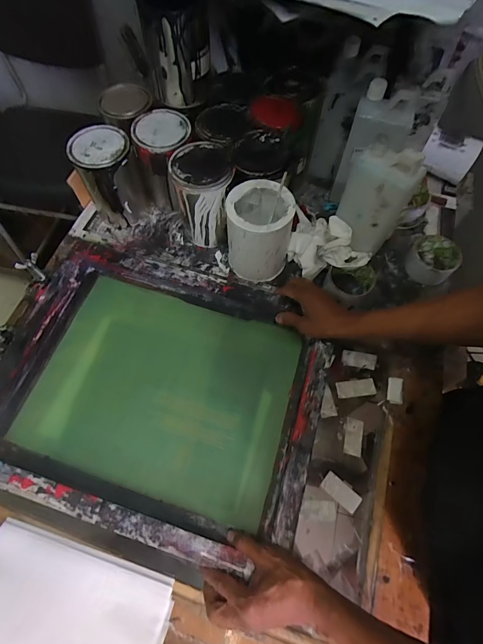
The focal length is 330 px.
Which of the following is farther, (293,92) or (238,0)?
(293,92)

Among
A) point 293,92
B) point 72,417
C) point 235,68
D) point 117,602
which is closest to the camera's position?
point 117,602

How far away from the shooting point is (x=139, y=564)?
44.3cm

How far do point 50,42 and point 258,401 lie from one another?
1003mm

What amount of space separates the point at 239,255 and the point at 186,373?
0.218m

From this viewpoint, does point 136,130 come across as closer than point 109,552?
No

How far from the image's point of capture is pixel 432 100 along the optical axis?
57.1 centimetres

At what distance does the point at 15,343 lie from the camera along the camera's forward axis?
0.533 metres

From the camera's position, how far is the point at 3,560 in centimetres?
43.6

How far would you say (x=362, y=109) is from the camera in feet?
1.770

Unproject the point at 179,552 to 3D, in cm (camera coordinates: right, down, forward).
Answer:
(-7.9, 29.3, 42.3)

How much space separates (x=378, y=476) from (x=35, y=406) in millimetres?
533

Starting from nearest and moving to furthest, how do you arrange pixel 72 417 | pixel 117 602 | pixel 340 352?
pixel 117 602 < pixel 72 417 < pixel 340 352

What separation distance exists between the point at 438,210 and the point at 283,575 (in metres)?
0.721

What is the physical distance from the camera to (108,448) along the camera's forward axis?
489 millimetres

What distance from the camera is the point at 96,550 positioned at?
17.70 inches

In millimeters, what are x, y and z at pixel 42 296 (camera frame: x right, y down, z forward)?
(-346, -44, 578)

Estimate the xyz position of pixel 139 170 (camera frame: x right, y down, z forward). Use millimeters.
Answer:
(-183, -273, 598)

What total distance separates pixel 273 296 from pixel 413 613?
470 millimetres

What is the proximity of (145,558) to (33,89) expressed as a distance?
121.0 cm

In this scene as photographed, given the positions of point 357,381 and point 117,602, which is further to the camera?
point 357,381

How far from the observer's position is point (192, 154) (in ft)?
1.813

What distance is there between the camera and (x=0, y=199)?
35.85 inches
